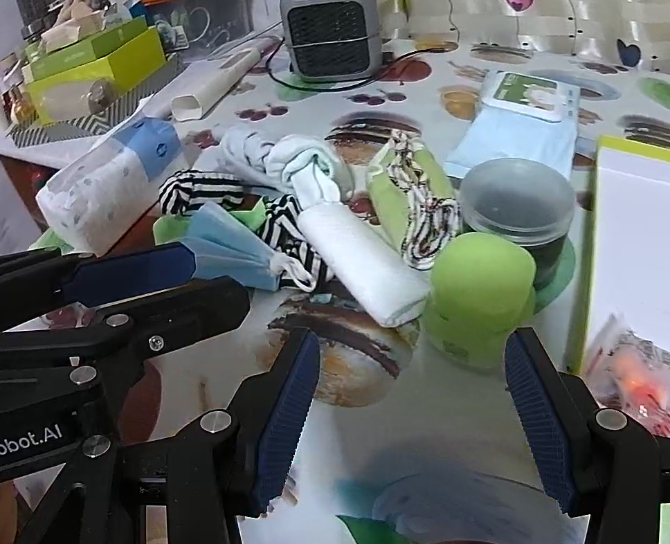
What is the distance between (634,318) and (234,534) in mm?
253

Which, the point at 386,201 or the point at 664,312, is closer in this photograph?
the point at 664,312

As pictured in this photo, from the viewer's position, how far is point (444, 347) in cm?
21.3

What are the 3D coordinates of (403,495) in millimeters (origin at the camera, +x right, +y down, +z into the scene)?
(29, 109, 185)

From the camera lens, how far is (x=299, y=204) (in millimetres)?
310

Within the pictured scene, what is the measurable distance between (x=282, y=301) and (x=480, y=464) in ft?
0.526

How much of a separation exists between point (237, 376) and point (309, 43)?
39.9 cm

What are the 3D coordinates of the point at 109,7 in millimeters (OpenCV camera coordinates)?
(-480, -496, 641)

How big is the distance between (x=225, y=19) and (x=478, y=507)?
2.848 ft

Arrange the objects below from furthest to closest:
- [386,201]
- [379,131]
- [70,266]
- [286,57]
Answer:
[286,57] > [379,131] > [386,201] > [70,266]

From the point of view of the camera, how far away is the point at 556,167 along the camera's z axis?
0.259 metres

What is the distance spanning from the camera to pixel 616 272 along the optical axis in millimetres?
238

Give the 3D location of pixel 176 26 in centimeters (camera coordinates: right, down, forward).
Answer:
(-32.2, -44.8, 67.4)

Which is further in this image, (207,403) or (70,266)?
(207,403)

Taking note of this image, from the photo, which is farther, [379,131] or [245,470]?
[379,131]

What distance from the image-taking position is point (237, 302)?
144 millimetres

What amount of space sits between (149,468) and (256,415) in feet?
0.087

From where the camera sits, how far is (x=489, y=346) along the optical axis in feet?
0.638

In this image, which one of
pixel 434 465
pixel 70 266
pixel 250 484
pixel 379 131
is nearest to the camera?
pixel 250 484

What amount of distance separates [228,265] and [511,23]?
0.547 meters

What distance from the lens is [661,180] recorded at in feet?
0.922

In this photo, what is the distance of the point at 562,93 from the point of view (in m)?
0.294

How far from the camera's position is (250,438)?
0.261 feet
